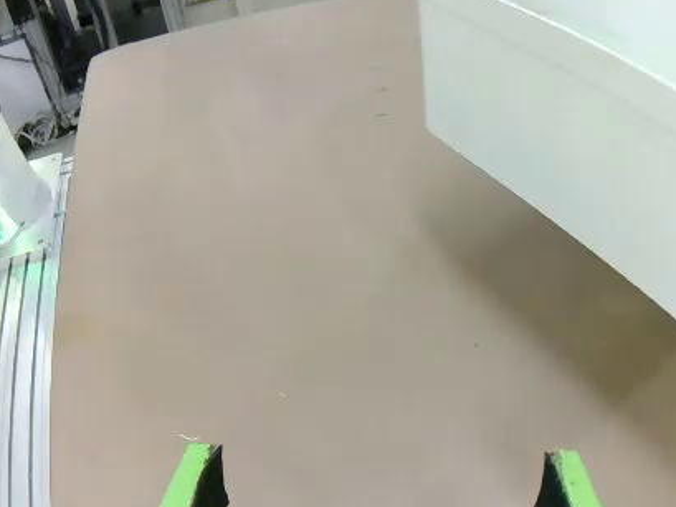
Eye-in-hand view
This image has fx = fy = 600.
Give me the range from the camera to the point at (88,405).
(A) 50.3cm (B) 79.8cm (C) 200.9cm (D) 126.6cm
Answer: (A) 50.3cm
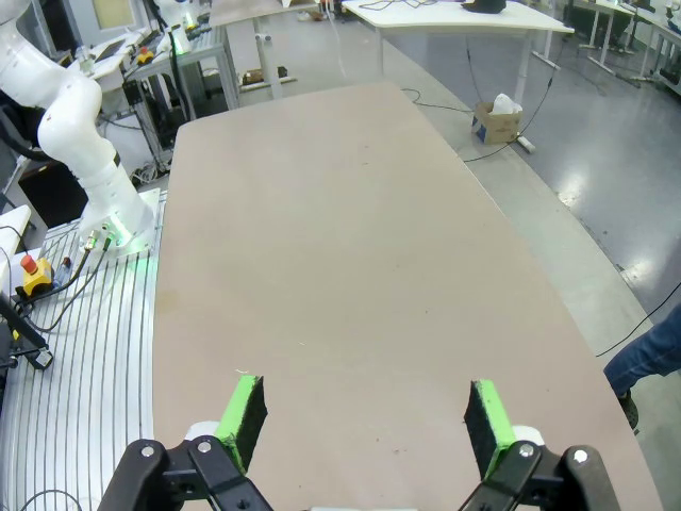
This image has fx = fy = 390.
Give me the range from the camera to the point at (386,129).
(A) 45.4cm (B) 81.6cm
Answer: (B) 81.6cm
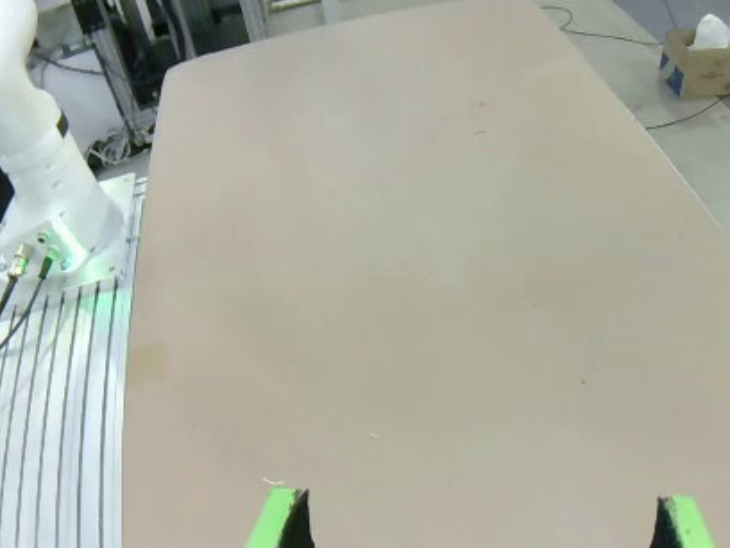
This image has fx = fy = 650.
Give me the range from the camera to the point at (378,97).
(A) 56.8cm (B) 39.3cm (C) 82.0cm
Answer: (C) 82.0cm
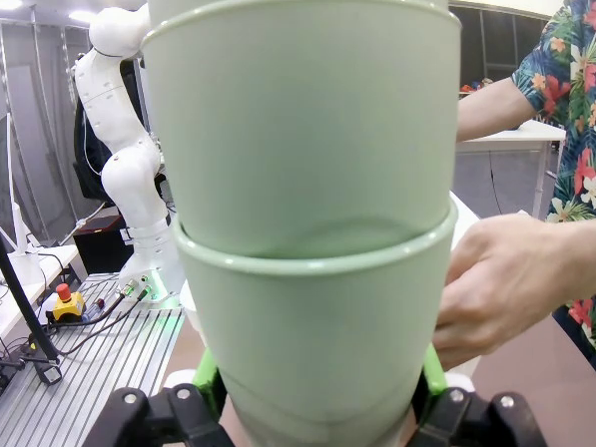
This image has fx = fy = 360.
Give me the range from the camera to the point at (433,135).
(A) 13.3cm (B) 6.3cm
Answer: (B) 6.3cm
